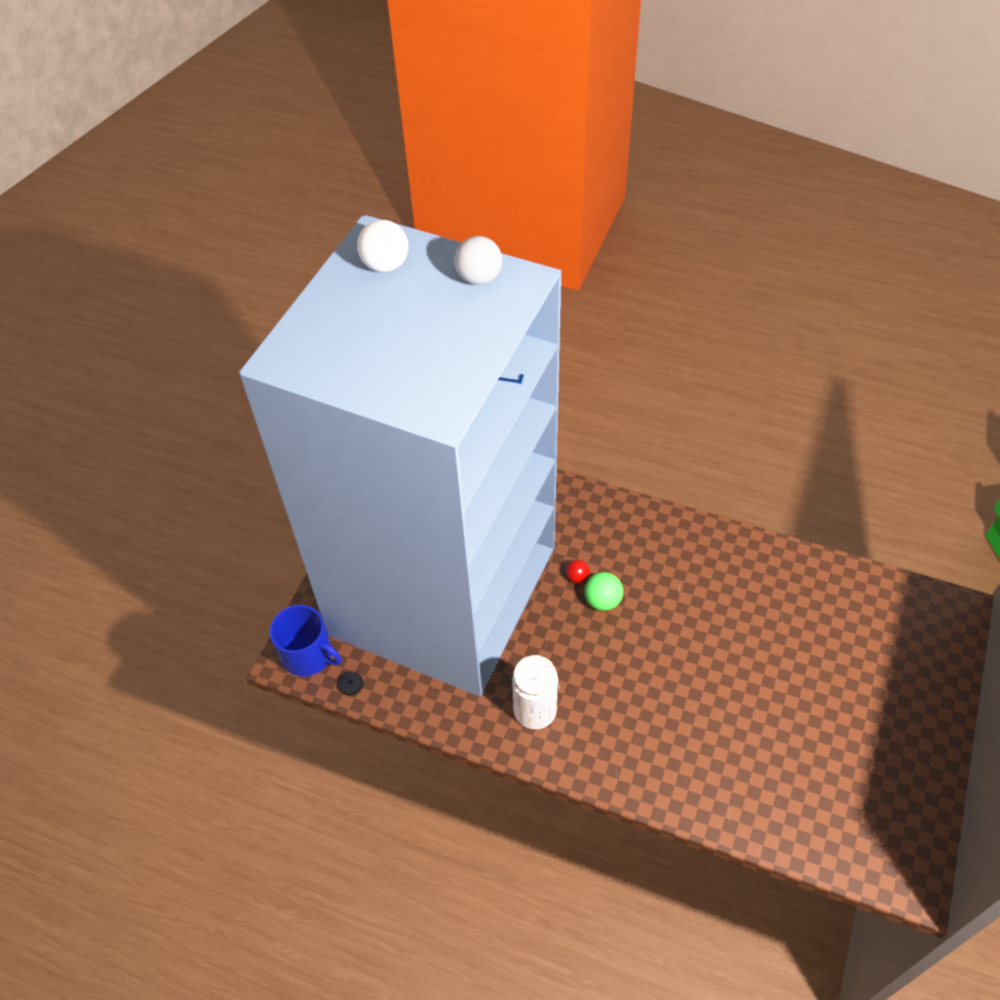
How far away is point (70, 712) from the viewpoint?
258.6cm

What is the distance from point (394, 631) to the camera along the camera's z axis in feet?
5.69

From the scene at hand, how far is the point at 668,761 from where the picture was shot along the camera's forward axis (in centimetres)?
171.9

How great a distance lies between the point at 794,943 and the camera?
7.309ft

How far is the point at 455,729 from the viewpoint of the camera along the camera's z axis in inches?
69.36

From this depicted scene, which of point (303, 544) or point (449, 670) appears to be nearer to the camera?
point (303, 544)

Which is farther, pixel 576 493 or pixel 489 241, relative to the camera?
pixel 576 493

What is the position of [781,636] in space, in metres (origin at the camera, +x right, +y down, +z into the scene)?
(0.493, 0.239, 1.845)

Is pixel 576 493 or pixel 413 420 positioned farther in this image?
pixel 576 493

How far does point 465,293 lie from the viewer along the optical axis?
139.1 centimetres

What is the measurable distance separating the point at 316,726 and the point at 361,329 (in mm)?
1438

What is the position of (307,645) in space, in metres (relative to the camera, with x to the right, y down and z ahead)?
(-0.339, 0.256, 1.857)

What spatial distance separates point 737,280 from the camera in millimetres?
3400

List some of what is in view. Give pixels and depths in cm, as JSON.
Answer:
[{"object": "ball", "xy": [382, 245], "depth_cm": 136.7}]

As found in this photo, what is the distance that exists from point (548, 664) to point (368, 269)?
2.211 ft

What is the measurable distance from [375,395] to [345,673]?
2.251ft

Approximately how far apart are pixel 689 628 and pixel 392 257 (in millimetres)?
867

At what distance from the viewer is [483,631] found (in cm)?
170.8
